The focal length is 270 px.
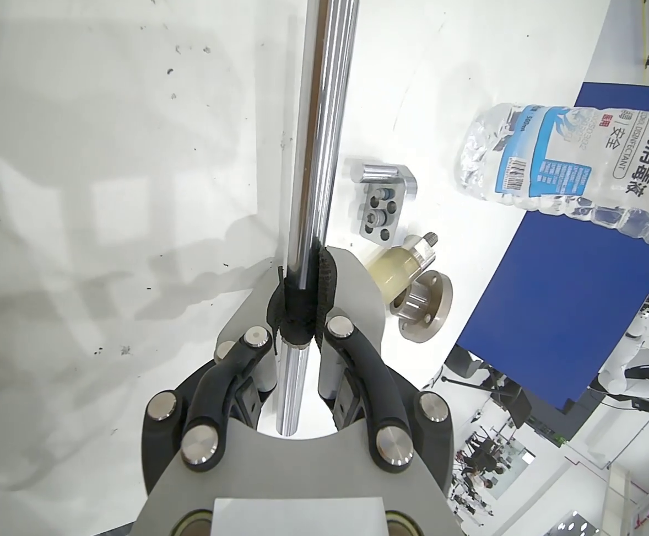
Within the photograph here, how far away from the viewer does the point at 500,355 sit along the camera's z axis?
593 mm

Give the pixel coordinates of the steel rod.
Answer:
[320,145]

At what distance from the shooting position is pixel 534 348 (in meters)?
0.545

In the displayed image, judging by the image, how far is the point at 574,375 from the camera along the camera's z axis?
1.633ft

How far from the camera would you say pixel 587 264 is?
0.483m

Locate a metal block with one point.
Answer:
(384, 200)

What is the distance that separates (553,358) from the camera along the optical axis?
1.712ft

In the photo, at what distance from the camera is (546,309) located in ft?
1.739

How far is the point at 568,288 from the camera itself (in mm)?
504
